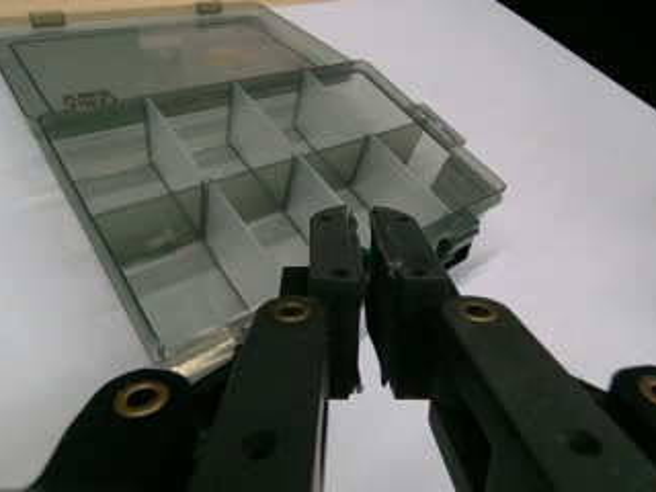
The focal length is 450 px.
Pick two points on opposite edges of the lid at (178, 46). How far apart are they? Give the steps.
Actual size ≈ 20.3 cm
Opposite edges: (0, 69), (303, 31)
Size in the image = sqrt((303 - 0)^2 + (69 - 31)^2) = 305 px
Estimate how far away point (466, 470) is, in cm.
6.8
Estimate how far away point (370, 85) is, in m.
0.289
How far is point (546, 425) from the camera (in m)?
0.052
